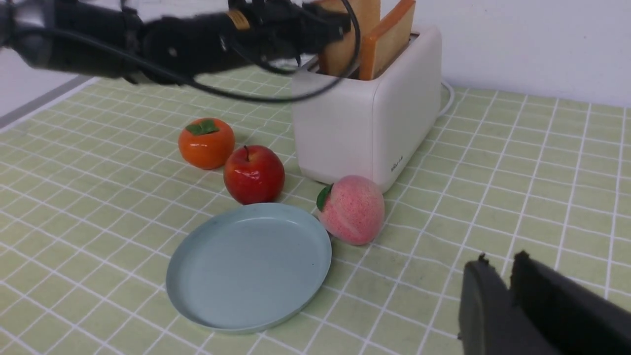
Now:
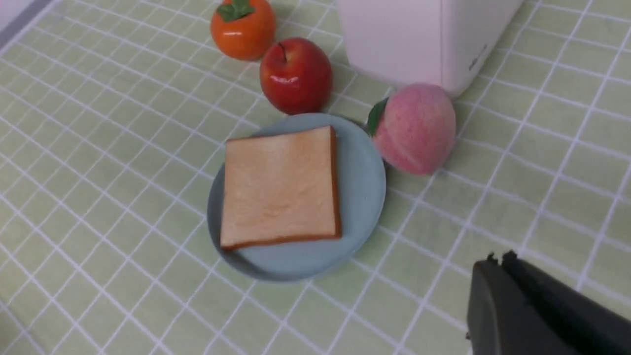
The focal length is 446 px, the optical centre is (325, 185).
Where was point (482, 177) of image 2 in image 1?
[406, 248]
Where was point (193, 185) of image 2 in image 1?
[150, 262]
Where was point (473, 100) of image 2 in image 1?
[395, 198]
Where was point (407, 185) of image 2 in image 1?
[348, 256]
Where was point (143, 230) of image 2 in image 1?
[93, 301]
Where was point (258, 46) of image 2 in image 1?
[219, 156]
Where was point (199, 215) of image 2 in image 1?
[154, 286]
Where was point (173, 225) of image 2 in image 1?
[126, 295]
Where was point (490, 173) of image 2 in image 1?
[412, 246]
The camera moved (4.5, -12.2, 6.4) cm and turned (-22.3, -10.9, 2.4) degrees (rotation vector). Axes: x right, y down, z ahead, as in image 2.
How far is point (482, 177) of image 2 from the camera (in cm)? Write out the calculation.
Same point in image 1: (406, 248)
Lens distortion: small
Corrected for the turn = (406, 248) rotated by (22.3, 10.9, -2.4) degrees = (501, 64)
Shift in y = 64 - 177 = -113 px
Pixels from centre = 64 - 185 = -121 px
Depth = (focal length · move down - pixels from centre · move ahead) / shift = (446 · (-12.2) - (-121) · 6.4) / (-113) = (-5441.2 - (-774.4)) / (-113) = -4666.8 / (-113) = 41.3 cm
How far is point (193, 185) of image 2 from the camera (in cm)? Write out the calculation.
Same point in image 1: (150, 262)
Lens distortion: small
Corrected for the turn = (150, 262) rotated by (22.3, 10.9, -2.4) degrees = (242, 91)
Shift in y = 91 - 185 = -94 px
Pixels from centre = 91 - 185 = -94 px
Depth = (focal length · move down - pixels from centre · move ahead) / shift = (446 · (-12.2) - (-94) · 6.4) / (-94) = (-5441.2 - (-601.6)) / (-94) = -4839.6 / (-94) = 51.5 cm
